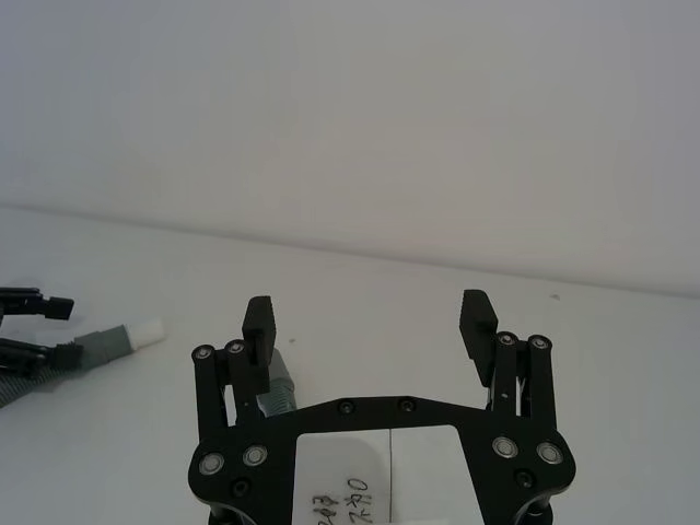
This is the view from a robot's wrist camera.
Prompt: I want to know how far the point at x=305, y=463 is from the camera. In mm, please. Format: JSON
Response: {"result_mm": 104}

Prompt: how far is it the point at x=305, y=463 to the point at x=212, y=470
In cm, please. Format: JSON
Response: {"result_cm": 2.3}

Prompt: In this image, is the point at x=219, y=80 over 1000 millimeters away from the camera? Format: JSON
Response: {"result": false}

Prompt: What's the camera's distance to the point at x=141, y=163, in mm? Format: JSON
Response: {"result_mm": 477}

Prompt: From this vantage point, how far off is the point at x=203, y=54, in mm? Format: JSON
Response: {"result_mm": 400}

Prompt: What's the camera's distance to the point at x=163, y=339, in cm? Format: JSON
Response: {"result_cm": 35.9}

